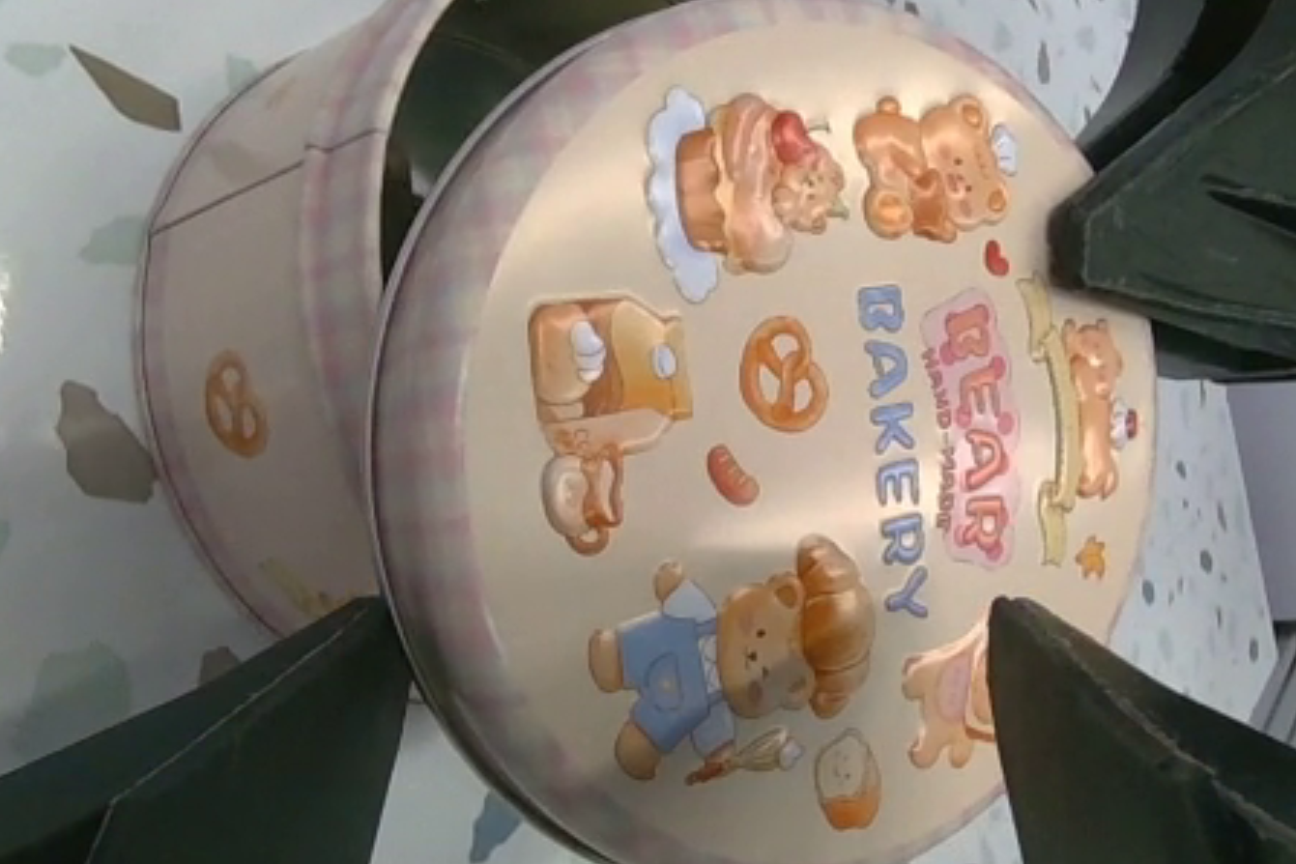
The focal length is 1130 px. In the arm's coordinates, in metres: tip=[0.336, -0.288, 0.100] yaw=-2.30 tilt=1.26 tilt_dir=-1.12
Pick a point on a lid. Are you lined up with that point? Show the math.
Lid: pixel (769, 427)
Where the gripper would land if lowered straight down: (695, 622)
Gap right in the picture: about 0.004 m
Gap up in the picture: about 0.025 m
Picture right, in the arm's axes = (cos(yaw), sin(yaw)) = (cos(-2.30), sin(-2.30)) = (-0.666, -0.746)
Picture up, in the arm's axes = (-sin(yaw), cos(yaw)) = (0.746, -0.666)
Move = gap right * picture right + gap up * picture up = 0.004 * (-0.666, -0.746) + 0.025 * (0.746, -0.666) = (0.016, -0.020) m
New position = tip + move = (0.336, -0.288) + (0.016, -0.020) = (0.352, -0.308) m
Distance to move = sqrt(0.016^2 + (-0.020)^2) = 0.026 m
Lined up (within 0.02 m)? 0.026 >= 0.02, so no
